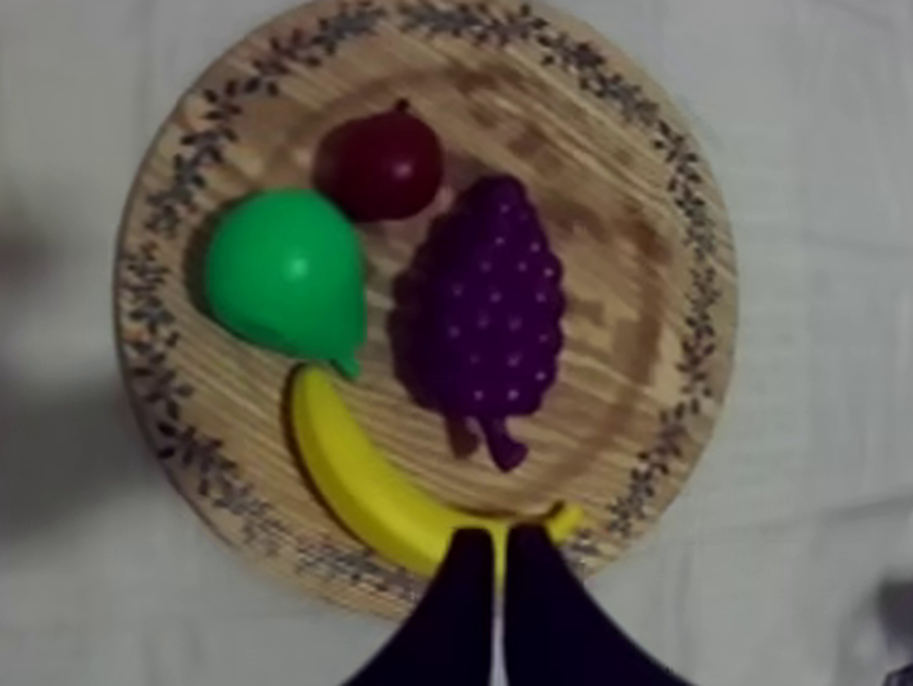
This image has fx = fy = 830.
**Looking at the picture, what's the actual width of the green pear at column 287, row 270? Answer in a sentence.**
Side to side, the width of the green pear at column 287, row 270 is about 6.8 centimetres.

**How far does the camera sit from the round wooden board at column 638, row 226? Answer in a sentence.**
The depth of the round wooden board at column 638, row 226 is 44.0 centimetres.

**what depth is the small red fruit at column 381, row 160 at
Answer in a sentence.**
The camera sees the small red fruit at column 381, row 160 at a depth of 35.2 centimetres.

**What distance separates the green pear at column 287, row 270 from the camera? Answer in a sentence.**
The depth of the green pear at column 287, row 270 is 32.1 centimetres.

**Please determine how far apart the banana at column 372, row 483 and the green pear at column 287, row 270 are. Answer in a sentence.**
The direct distance between the banana at column 372, row 483 and the green pear at column 287, row 270 works out to 10.0 centimetres.

